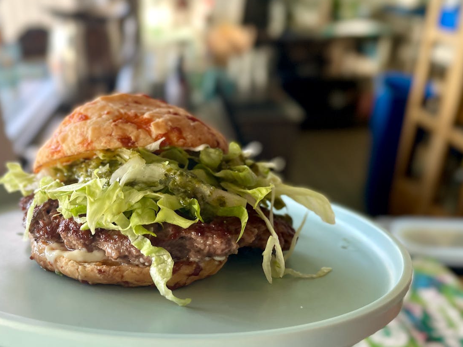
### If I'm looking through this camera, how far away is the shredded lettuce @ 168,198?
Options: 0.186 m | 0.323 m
0.323 m

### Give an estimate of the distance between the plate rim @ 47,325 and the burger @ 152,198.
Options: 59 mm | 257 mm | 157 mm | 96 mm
96 mm

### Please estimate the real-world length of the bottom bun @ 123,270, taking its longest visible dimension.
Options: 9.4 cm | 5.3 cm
9.4 cm

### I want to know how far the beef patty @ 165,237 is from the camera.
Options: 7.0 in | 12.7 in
12.7 in

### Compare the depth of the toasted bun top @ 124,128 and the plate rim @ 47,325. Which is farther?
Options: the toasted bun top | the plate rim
the toasted bun top

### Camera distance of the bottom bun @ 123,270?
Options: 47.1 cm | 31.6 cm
31.6 cm

